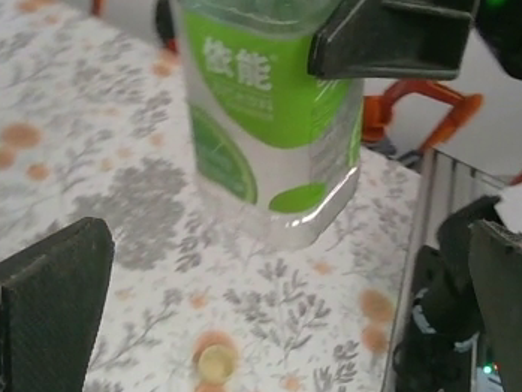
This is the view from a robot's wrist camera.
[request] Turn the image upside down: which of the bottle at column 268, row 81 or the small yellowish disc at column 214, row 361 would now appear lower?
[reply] the bottle
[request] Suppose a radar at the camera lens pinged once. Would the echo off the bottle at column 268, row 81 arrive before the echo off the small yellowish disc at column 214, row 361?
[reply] yes
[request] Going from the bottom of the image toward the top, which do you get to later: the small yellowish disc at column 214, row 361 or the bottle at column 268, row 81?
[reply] the bottle
